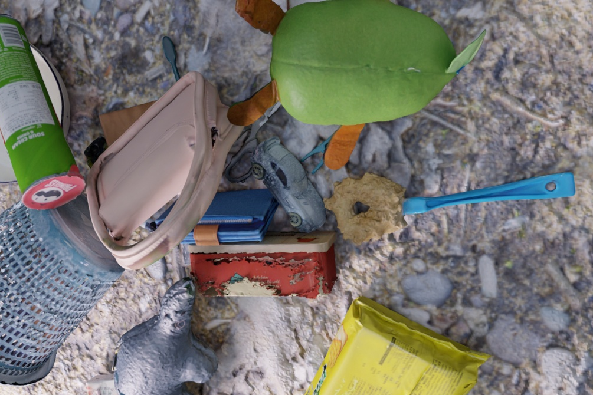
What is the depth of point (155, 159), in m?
0.52
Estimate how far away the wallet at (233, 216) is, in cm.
64.9
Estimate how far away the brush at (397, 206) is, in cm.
59.6
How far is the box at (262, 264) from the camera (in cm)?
65.0
